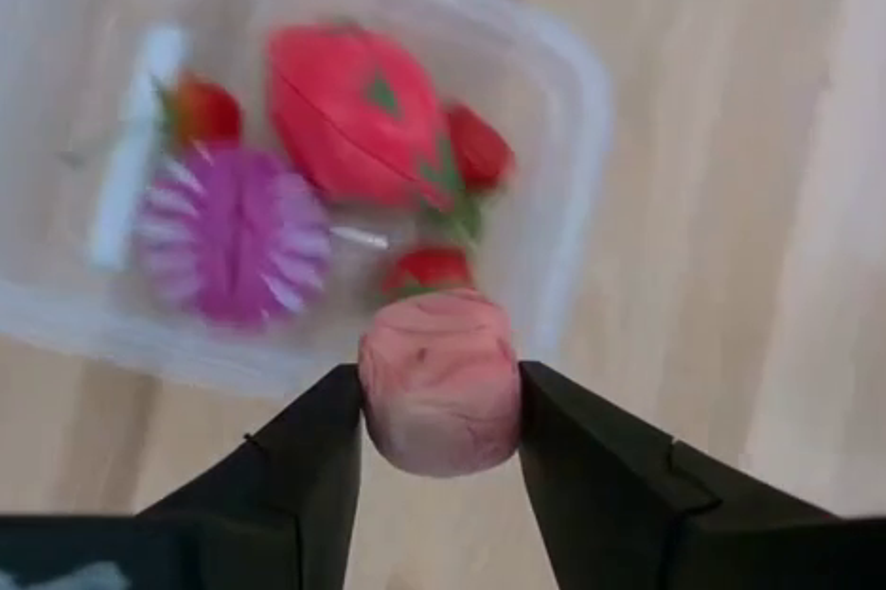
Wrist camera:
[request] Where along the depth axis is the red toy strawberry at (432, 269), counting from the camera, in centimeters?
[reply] 19.1 cm.
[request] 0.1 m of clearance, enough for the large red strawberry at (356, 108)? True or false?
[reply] True.
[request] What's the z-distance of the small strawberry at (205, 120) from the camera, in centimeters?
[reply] 18.0 cm.
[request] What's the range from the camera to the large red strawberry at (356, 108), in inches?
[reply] 6.3 in.
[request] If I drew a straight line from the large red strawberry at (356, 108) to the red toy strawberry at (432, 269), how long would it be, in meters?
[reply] 0.056 m.
